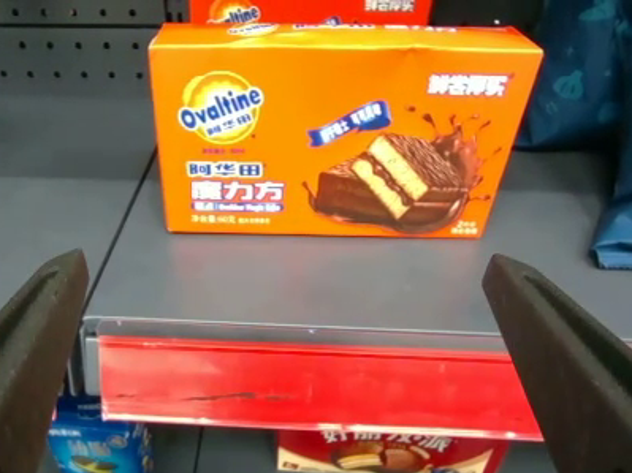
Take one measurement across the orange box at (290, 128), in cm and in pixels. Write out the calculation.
Physical size ≈ 18.3 cm
Opposite edges: (155, 126), (515, 133)
Apparent size = √((515 - 155)² + (133 - 126)²) = 360 px
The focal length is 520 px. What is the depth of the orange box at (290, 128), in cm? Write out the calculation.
Distance = focal length × physical size / apparent size = 520 × 18.3 / 360 = 26.4 cm
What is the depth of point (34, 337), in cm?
9.5
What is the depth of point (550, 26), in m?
0.381
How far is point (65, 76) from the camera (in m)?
0.453
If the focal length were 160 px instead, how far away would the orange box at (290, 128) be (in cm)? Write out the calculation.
Distance = focal length × physical size / apparent size = 160 × 18.3 / 360 = 8.1 cm
